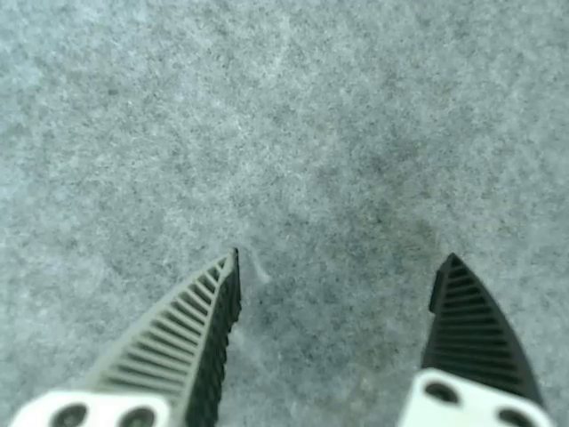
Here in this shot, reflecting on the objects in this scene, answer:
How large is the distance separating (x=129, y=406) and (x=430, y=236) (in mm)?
121

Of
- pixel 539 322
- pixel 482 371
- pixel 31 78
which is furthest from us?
pixel 539 322

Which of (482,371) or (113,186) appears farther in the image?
(113,186)

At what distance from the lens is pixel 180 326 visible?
3.84 inches

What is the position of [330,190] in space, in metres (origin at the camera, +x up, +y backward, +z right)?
(0.007, -0.144, 0.020)

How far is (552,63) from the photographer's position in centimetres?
16.3

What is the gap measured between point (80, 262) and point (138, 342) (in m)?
0.049

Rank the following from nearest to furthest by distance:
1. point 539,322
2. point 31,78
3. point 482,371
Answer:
1. point 482,371
2. point 31,78
3. point 539,322

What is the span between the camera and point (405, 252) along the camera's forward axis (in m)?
0.152

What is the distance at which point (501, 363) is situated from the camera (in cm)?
8.2

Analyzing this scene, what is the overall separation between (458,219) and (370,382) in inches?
2.76

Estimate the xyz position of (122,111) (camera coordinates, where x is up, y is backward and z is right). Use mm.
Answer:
(30, -126, -47)

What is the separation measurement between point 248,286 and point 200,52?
0.079 m

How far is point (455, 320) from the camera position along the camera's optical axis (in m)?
0.098

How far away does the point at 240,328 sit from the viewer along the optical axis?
138mm

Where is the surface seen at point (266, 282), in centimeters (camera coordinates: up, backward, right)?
(-2.5, -13.9, -0.3)

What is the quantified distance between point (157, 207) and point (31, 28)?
63 mm

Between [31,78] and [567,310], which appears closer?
[31,78]

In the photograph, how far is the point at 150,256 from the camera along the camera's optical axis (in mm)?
130

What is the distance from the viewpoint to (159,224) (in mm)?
130

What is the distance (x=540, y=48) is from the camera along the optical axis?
16.1 cm

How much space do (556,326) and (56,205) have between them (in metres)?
0.197

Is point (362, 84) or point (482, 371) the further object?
point (362, 84)
